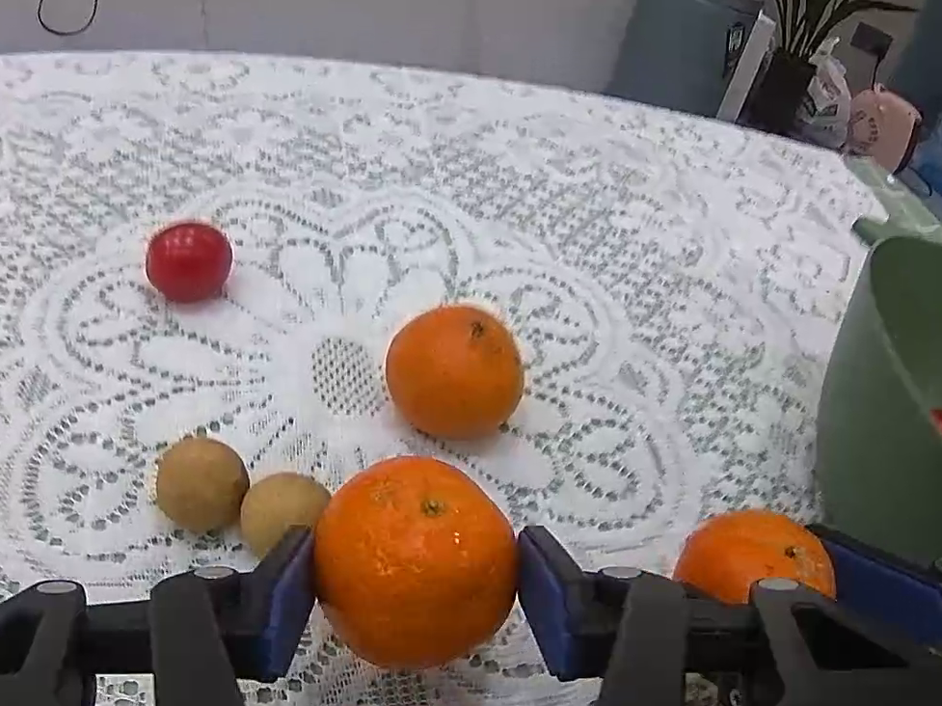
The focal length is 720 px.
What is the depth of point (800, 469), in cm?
26.2
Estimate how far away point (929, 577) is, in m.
0.140
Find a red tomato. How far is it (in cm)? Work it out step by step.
Pixel: (190, 261)
Edge pixels: (188, 220), (188, 305)
Size in pixels = 305 − 220 = 85 px
Actual size ≈ 3.1 cm
Depth = focal length × actual size / size in pixels = 720 × 3.1 / 85 = 26.3 cm
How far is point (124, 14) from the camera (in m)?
1.256
